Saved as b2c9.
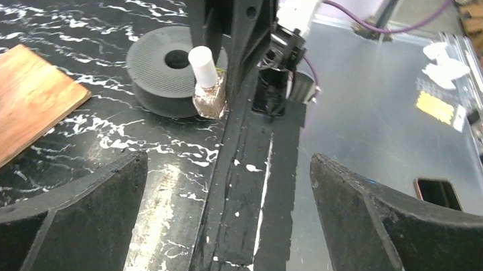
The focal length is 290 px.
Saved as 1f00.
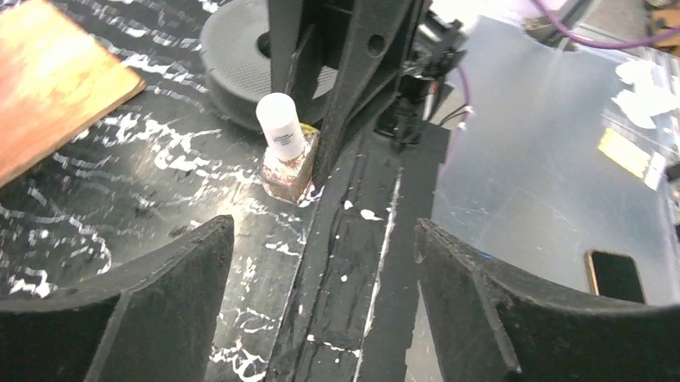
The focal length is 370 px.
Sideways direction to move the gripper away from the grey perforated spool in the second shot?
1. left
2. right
2
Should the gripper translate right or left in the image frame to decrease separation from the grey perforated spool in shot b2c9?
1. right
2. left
2
